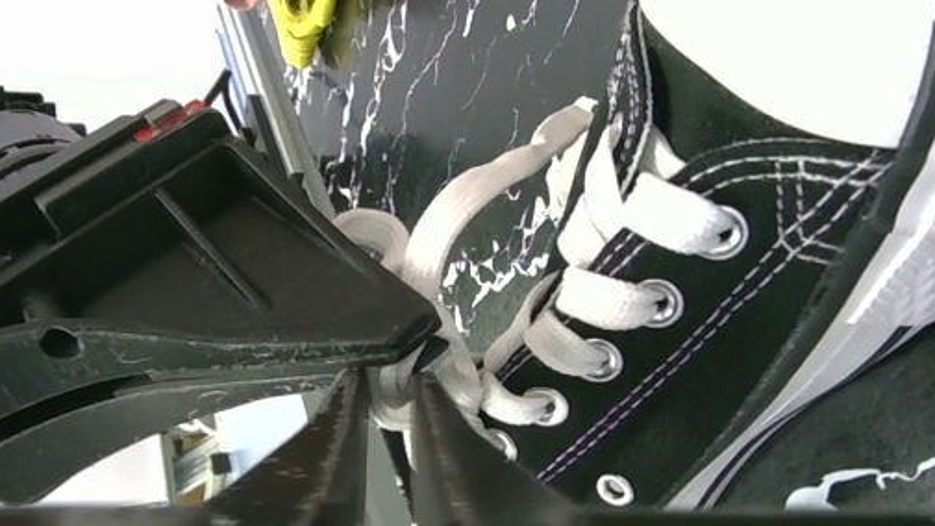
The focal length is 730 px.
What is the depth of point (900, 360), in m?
0.14
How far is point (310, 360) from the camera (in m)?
0.15
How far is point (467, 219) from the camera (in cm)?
16.3
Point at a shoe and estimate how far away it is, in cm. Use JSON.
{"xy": [769, 184], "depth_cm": 11.6}
